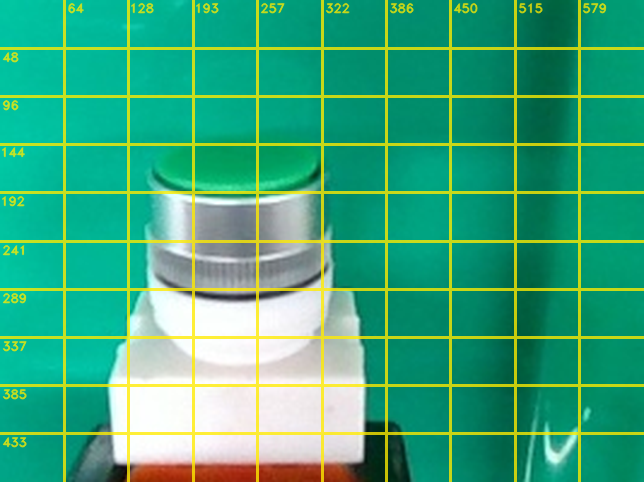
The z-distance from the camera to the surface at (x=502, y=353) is 181 millimetres.
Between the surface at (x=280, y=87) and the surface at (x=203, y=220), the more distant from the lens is the surface at (x=280, y=87).
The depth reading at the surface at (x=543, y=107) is 163 millimetres.
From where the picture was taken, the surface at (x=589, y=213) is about 160 millimetres away.
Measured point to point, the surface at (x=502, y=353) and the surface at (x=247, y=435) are 61 millimetres apart.
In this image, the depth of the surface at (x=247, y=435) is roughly 141 millimetres.
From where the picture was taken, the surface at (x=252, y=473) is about 144 millimetres away.
